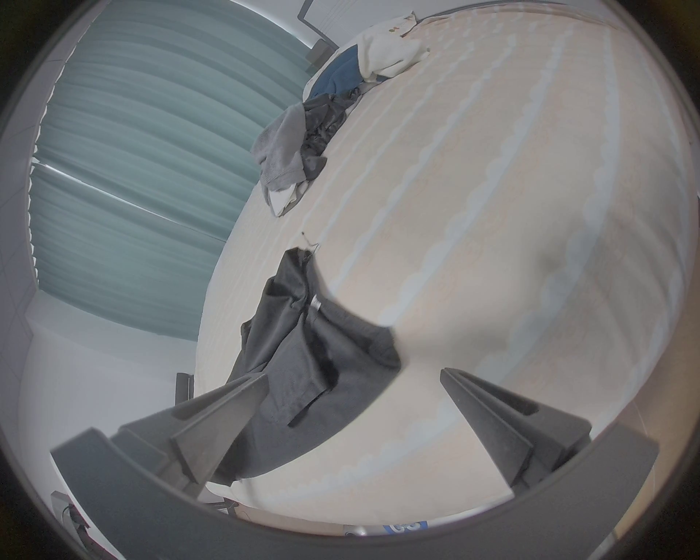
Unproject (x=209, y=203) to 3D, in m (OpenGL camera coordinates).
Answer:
(-1.143, 0.625, -1.256)

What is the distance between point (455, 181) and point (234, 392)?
19.7 centimetres

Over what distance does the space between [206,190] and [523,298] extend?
1.798m

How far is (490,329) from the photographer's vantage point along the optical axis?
0.090 metres

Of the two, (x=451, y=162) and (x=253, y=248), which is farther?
(x=253, y=248)

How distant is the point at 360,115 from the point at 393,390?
453 millimetres

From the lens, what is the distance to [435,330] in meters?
0.114

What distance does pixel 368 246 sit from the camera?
0.182 metres

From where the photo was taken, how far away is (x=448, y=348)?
0.341ft

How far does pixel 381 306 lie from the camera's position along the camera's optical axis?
15.0 centimetres

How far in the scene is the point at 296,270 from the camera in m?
0.239

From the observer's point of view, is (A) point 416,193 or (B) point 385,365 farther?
(A) point 416,193

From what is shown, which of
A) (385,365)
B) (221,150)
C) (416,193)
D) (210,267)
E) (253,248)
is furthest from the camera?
(210,267)

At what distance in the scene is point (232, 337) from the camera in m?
0.428

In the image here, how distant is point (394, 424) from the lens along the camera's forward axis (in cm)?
10.9

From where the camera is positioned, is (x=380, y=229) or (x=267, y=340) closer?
(x=380, y=229)

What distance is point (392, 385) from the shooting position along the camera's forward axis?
121mm

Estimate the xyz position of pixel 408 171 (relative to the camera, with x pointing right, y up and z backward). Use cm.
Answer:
(6.0, 11.1, -17.2)

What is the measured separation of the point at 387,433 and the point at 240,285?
0.519m

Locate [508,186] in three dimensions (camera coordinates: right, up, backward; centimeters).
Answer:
(11.1, 6.6, -10.0)

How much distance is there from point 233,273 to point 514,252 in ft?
2.426

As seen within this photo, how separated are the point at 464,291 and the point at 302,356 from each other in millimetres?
145

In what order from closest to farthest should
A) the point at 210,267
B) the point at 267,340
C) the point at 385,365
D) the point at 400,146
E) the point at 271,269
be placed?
the point at 385,365
the point at 400,146
the point at 267,340
the point at 271,269
the point at 210,267
